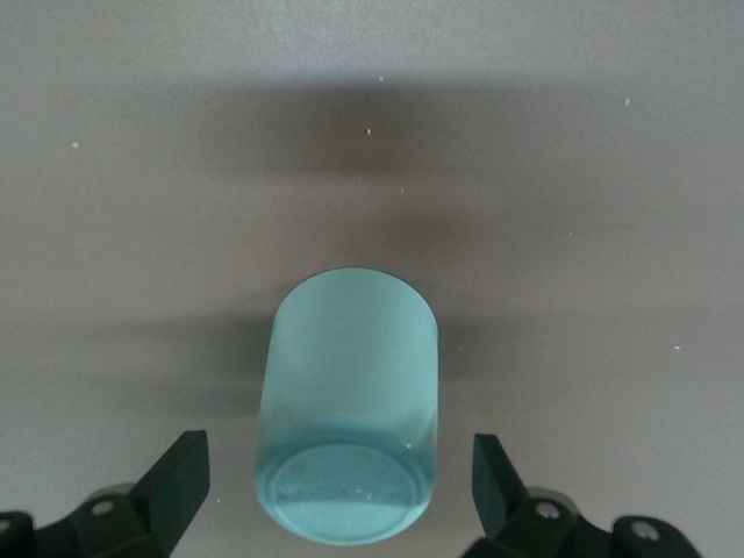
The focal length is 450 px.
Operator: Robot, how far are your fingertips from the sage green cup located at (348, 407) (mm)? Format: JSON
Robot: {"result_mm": 40}
